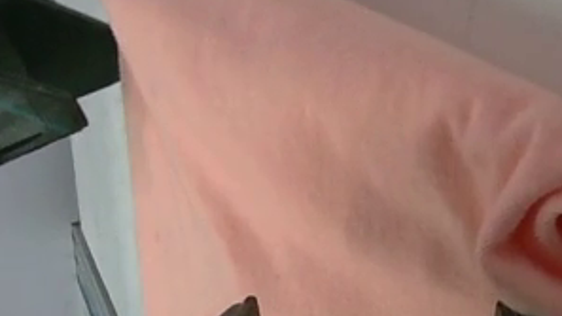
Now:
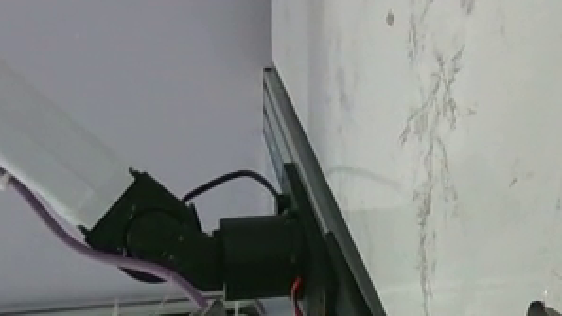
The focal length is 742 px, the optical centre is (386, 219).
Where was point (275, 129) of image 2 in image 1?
[93, 298]
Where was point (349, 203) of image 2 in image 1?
out of view
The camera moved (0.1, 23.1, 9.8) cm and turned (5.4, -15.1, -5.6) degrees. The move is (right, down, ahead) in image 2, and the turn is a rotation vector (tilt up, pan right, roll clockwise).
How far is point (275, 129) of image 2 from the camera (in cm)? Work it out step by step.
Same point in image 1: (93, 298)
Lens distortion: small
Corrected for the turn = (93, 298) rotated by (-5.4, 15.1, 5.6) degrees = (291, 344)
Disparity in y = 344 − 129 = 215 px
Pixels from centre = 344 − 219 = 125 px
Depth = (focal length × move down − pixels from centre × move ahead) / disparity = (742 × 23.1 − 125 × 9.8) / 215 = (17140.2 − 1225) / 215 = 15915.2 / 215 = 74.0 cm
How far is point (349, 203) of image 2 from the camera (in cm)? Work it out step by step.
Same point in image 1: out of view, so can't triangulate
Depth by eye ≈ 43.5 cm
